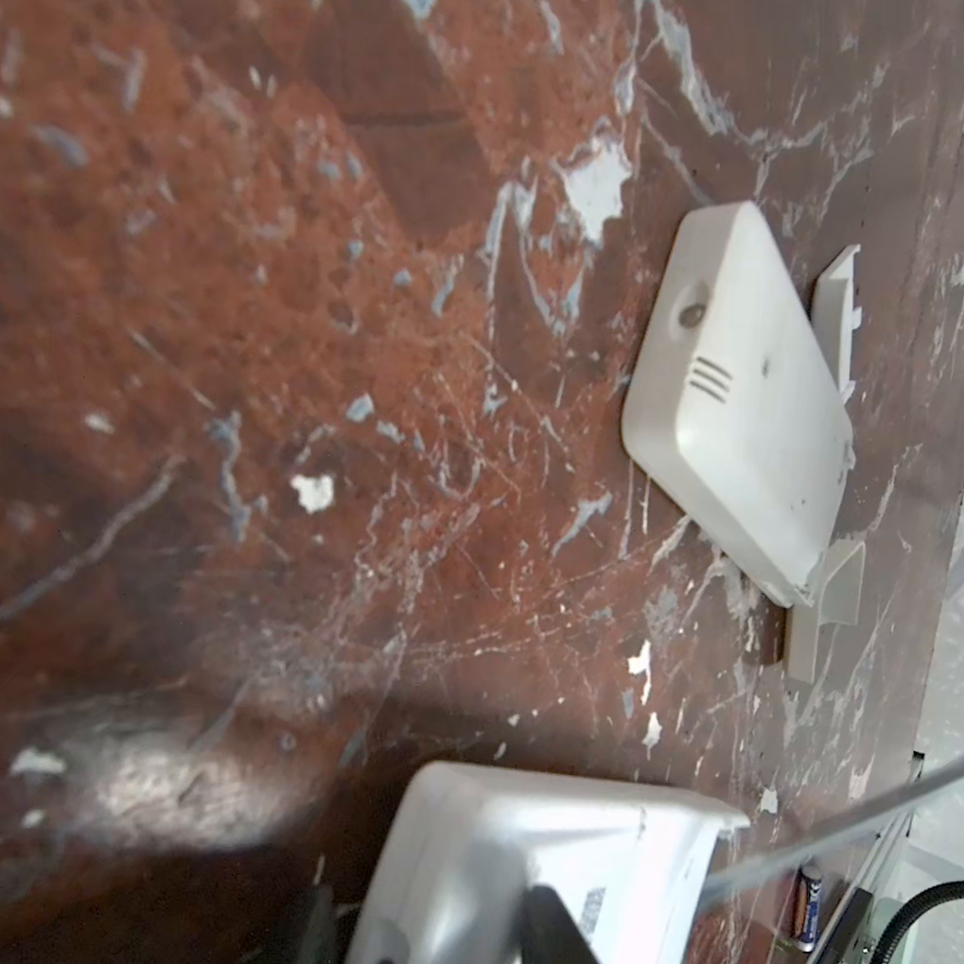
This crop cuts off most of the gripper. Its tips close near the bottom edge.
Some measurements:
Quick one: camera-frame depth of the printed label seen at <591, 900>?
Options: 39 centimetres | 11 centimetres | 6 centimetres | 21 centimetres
11 centimetres
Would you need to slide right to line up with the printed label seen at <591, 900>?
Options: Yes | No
Yes
